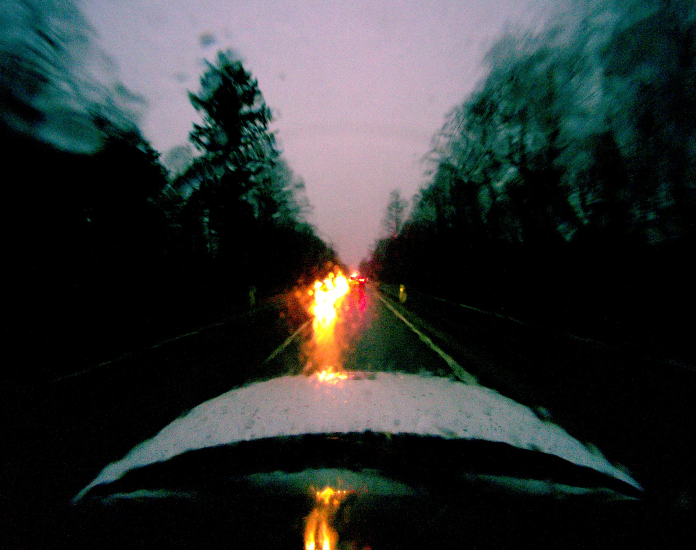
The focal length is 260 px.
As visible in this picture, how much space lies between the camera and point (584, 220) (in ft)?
36.5

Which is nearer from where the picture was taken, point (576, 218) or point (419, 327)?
point (419, 327)

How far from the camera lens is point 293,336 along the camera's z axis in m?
6.61

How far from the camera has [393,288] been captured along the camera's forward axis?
15.4 meters

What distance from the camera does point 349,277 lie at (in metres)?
25.2

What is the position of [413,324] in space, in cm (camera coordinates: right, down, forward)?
(186, 154, 799)

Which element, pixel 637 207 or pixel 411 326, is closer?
pixel 411 326

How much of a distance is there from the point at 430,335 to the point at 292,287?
3676 cm

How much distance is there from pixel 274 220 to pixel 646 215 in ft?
104

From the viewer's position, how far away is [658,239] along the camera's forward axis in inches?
315

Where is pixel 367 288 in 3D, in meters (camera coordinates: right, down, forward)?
(1.42, 1.38, 25.11)

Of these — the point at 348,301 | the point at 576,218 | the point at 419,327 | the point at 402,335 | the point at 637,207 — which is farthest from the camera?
the point at 348,301

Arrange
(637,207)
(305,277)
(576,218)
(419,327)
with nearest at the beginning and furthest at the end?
(419,327)
(637,207)
(576,218)
(305,277)

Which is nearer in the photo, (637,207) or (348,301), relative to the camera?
(637,207)

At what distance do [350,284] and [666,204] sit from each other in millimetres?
19895

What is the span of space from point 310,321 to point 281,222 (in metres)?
26.3

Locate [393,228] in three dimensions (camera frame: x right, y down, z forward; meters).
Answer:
(8.44, -9.18, 54.53)

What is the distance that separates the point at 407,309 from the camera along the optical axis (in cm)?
1159

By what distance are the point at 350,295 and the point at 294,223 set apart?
44.8ft

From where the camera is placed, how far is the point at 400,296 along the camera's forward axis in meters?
15.4

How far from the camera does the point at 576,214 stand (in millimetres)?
12023

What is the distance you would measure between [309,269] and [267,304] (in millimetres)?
46084

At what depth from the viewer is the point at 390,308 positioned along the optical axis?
40.4 feet
